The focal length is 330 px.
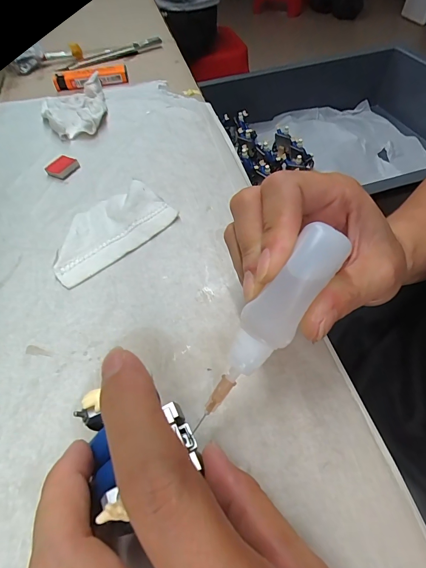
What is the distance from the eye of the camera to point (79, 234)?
0.734 feet

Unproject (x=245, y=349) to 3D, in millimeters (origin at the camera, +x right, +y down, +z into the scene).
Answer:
(13, 26, 133)

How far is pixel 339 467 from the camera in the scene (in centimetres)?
13.9

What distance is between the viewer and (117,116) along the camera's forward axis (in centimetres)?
33.1

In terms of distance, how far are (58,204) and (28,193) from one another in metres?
0.030

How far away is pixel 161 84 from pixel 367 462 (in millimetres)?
386

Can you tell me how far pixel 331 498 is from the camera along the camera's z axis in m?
0.132

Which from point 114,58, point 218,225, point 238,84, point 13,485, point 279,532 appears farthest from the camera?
point 238,84

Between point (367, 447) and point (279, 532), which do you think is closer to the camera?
point (279, 532)

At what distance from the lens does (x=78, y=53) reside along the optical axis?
0.412 metres

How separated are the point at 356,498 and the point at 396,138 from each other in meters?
0.731

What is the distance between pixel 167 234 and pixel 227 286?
5.9cm

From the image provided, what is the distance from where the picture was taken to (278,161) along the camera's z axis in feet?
2.056

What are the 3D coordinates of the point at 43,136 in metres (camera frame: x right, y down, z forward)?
(-0.159, -0.138, 0.309)

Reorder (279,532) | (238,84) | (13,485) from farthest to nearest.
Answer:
1. (238,84)
2. (13,485)
3. (279,532)

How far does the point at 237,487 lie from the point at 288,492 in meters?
0.029

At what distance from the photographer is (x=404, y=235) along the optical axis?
7.98 inches

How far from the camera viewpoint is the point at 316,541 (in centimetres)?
12.4

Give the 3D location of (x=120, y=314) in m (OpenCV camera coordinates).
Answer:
(-0.053, 0.018, 0.189)

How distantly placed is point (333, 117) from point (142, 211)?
69.6cm

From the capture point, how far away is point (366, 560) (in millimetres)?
121

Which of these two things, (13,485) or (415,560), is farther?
(13,485)

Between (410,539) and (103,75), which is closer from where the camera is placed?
(410,539)
